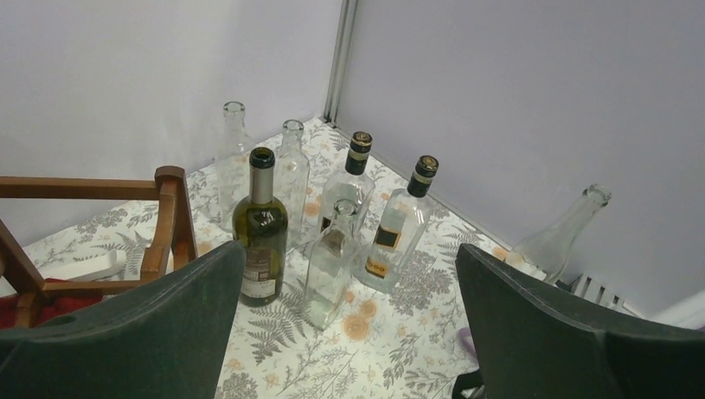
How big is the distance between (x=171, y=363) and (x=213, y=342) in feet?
0.088

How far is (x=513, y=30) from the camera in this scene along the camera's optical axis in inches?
26.02

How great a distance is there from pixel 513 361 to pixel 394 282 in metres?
0.556

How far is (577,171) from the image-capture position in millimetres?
701

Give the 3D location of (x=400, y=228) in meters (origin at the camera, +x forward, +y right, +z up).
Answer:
(0.549, 0.072, -0.044)

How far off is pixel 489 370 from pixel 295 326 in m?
0.518

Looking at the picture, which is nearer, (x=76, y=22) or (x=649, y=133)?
(x=76, y=22)

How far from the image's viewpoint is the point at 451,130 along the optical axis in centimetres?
83.5

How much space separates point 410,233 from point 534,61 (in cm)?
39.9

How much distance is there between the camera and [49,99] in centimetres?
51.4

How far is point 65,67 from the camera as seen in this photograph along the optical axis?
507 mm

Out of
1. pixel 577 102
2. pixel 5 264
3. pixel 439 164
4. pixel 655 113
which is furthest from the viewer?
pixel 439 164

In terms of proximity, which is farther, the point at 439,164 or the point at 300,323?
the point at 439,164

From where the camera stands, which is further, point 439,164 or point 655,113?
point 439,164

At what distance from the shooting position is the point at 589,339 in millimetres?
66

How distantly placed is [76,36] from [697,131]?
90.7 cm

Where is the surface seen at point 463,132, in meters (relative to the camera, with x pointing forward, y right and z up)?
(0.821, 0.245, 0.147)

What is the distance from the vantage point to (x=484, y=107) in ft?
2.498

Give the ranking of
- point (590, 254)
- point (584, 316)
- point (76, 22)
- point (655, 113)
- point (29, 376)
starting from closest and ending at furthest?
point (29, 376) < point (584, 316) < point (76, 22) < point (655, 113) < point (590, 254)

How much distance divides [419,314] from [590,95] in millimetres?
479

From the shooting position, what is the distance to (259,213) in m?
0.470

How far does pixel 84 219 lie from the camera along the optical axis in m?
0.657

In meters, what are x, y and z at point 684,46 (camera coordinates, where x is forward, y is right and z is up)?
(0.526, 0.478, 0.220)
